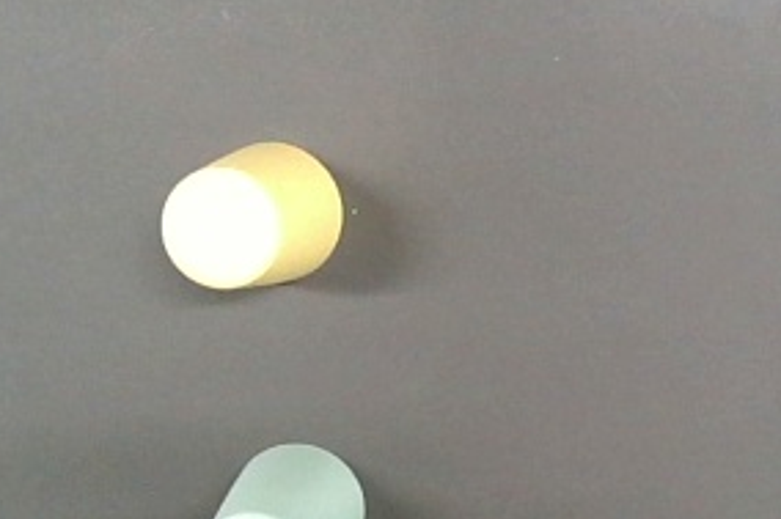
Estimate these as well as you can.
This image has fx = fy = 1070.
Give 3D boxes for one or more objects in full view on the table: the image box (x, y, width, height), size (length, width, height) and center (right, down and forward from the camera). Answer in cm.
- yellow cylinder: [162, 143, 182, 148]; [6.6, 6.5, 9.2]; [-6.3, -2.5, 54.2] cm

